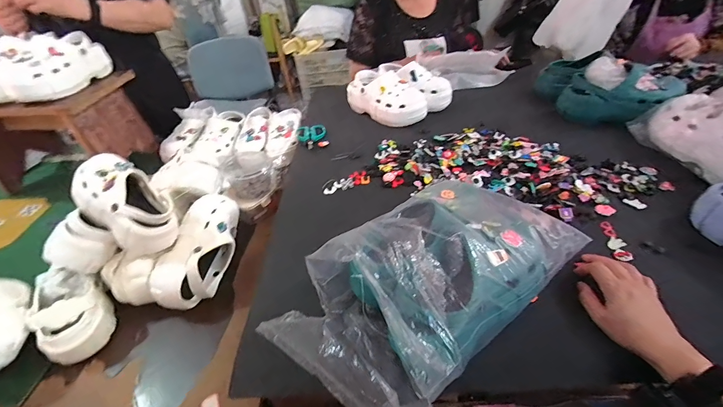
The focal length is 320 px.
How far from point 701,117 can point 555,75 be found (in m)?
0.32

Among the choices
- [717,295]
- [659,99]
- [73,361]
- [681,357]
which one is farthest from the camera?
[659,99]

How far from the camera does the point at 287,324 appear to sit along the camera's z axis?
0.46 metres

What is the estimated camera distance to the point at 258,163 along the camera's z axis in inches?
32.14

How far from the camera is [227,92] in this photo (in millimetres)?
1867

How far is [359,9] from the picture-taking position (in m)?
1.10

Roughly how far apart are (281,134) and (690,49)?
1495mm

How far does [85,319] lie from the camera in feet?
1.81

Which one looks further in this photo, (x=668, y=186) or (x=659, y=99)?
(x=659, y=99)

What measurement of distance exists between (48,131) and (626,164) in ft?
5.25

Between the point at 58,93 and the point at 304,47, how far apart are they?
2.01m

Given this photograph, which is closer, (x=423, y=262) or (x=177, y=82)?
(x=423, y=262)

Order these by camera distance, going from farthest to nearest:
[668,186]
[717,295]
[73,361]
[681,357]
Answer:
[668,186] > [73,361] > [717,295] > [681,357]

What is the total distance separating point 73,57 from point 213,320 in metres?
0.75

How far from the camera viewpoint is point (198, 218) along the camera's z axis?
666 mm

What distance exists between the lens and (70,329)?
54.4 centimetres

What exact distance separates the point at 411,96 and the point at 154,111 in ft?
2.89

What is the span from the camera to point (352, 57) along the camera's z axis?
1.20 meters

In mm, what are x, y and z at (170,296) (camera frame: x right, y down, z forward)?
(-343, 167, 581)

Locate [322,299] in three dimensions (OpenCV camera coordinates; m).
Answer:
(-0.057, 0.139, 0.471)

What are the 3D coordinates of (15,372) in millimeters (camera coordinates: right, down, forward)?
(-577, 281, 539)

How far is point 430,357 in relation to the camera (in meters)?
0.34
